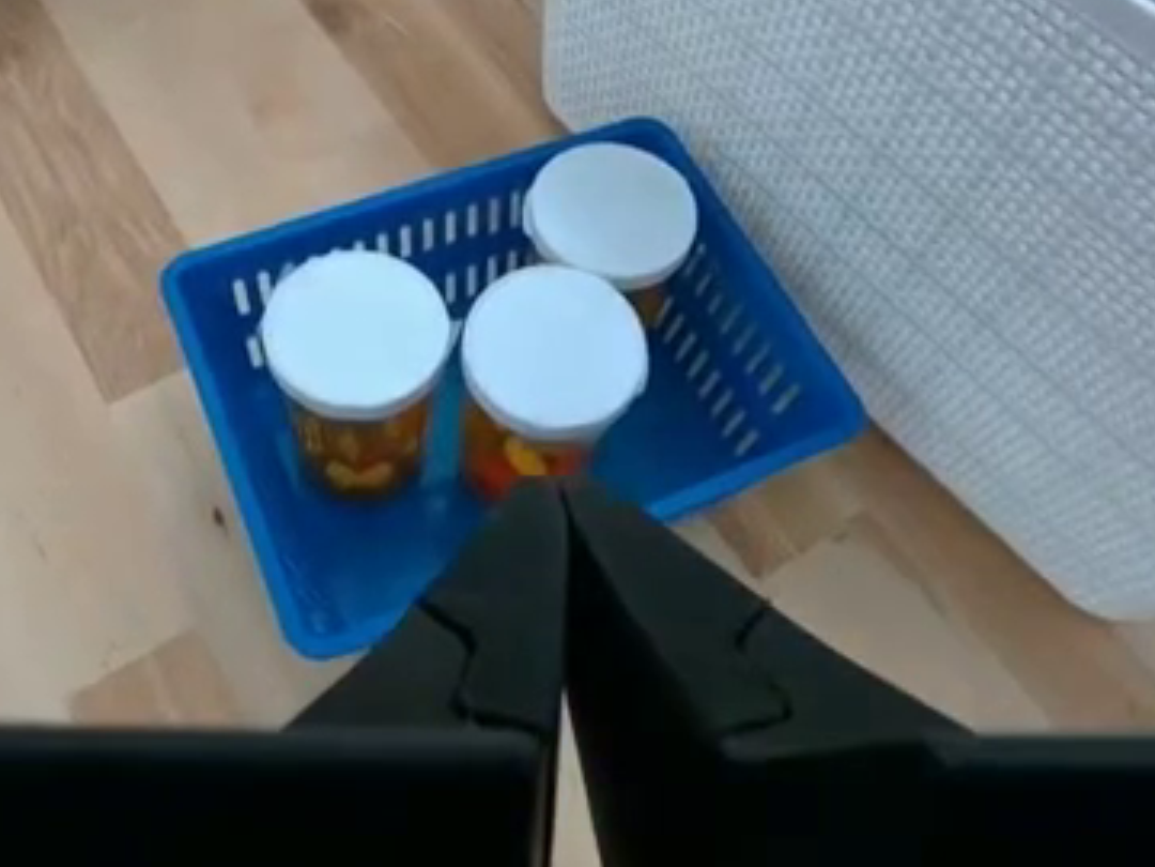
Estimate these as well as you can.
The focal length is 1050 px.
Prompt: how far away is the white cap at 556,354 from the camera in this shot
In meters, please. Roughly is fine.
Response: 0.25 m.

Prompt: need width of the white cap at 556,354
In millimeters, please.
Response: 45 mm.

